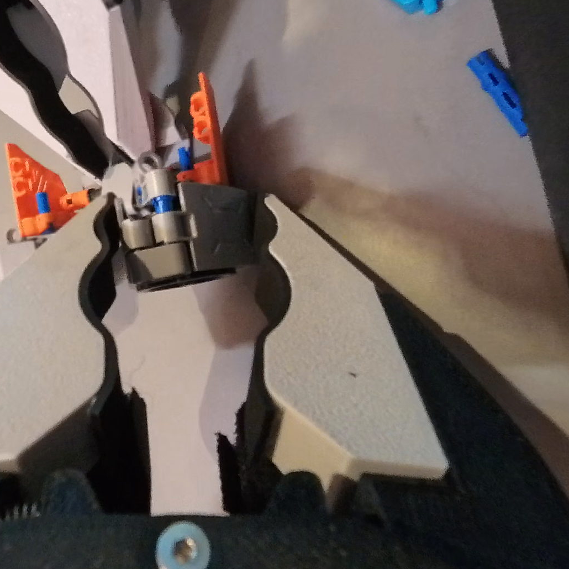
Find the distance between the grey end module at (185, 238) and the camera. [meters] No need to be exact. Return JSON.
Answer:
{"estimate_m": 0.11}
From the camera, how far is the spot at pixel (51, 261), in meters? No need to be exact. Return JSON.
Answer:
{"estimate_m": 0.09}
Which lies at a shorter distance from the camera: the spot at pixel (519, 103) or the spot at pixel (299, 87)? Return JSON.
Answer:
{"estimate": "spot at pixel (519, 103)"}
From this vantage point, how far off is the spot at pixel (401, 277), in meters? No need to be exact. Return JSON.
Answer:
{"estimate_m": 0.14}
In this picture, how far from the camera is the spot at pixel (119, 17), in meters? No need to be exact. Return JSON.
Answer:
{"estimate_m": 0.12}
